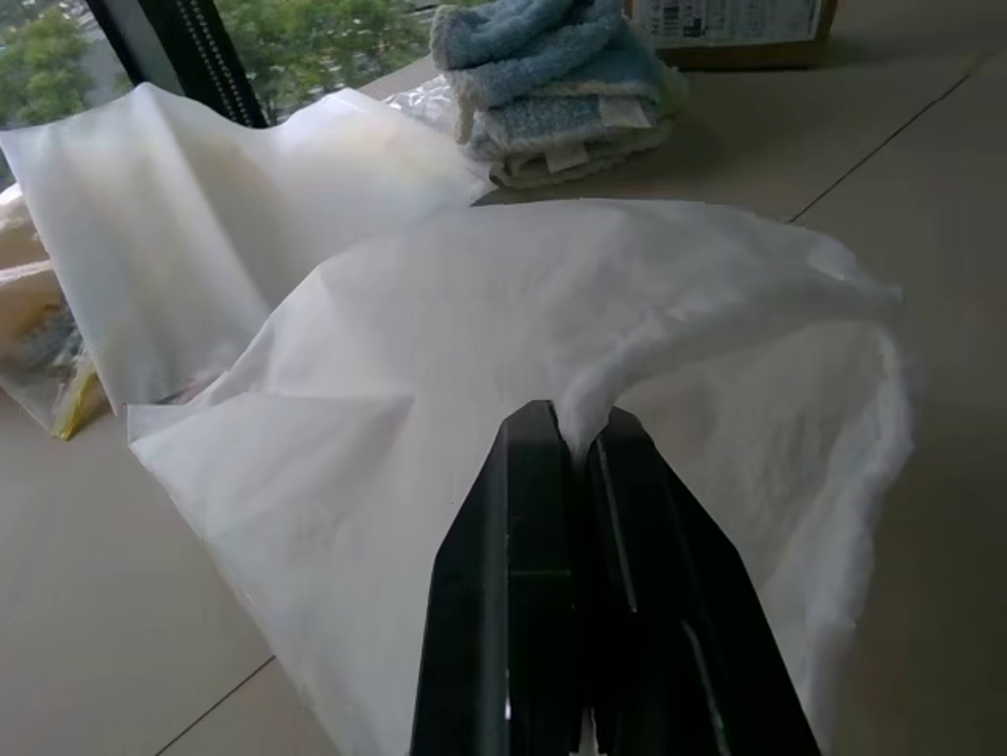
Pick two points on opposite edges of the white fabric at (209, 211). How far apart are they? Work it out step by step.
True span ≈ 21.3 cm
Edge pixels: (59, 276), (417, 123)
Apparent span = √((417 − 59)² + (276 − 123)²) = 389 px
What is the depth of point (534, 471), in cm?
7.1
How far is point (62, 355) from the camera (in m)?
0.273
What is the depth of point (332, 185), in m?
0.345
